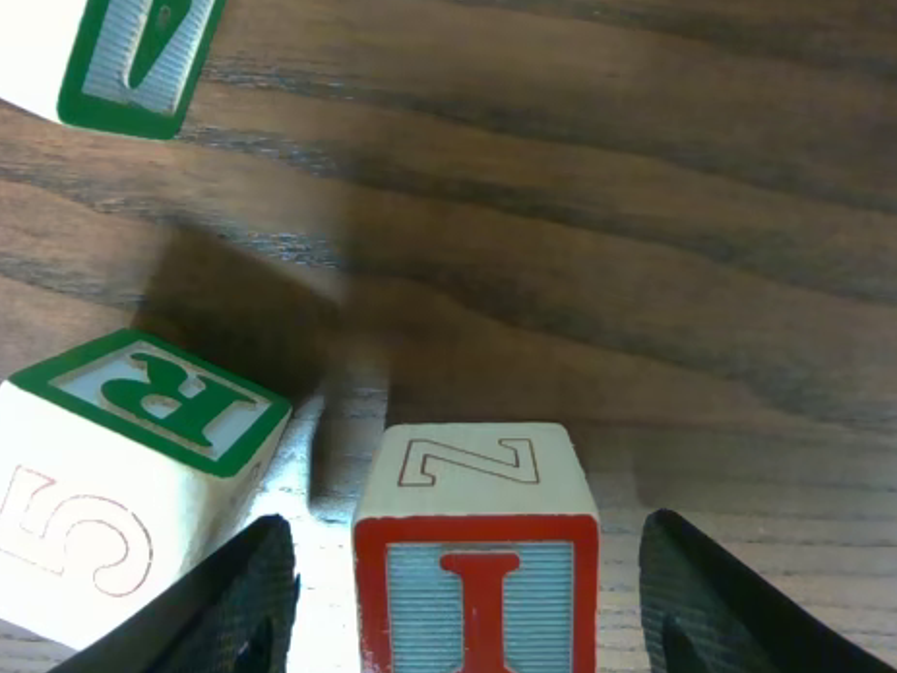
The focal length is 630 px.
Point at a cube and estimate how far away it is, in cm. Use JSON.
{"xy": [84, 51], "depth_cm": 6.7}
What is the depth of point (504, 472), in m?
0.086
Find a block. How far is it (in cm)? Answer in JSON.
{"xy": [130, 437], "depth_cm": 7.4}
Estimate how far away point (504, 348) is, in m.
0.101
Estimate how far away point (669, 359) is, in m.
0.101
